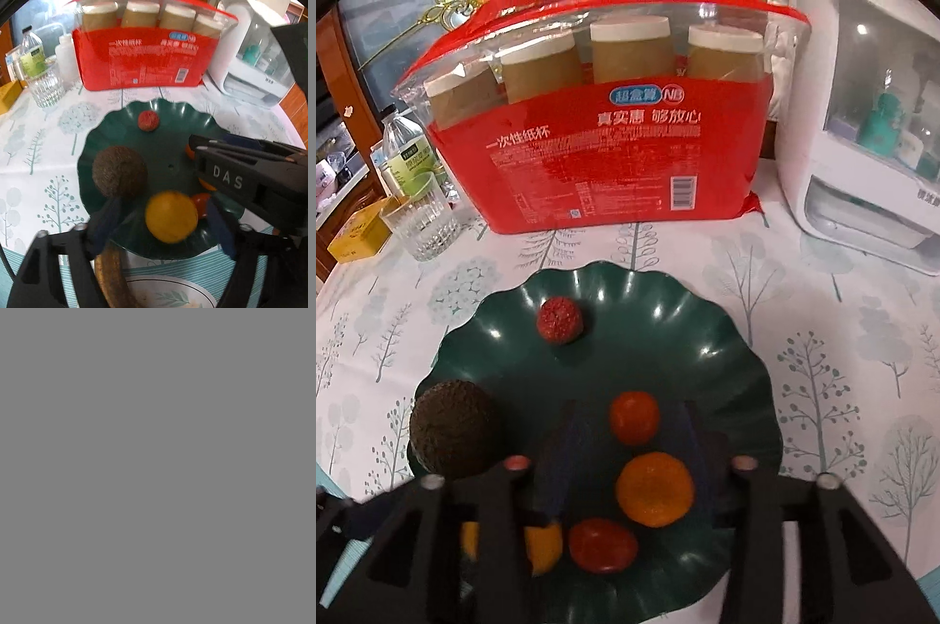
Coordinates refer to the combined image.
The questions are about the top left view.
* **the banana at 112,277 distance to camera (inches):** 4
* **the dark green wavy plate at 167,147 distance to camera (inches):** 9
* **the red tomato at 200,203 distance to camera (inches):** 6
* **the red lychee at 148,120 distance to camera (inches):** 8
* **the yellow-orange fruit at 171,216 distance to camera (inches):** 5
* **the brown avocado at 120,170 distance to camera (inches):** 5
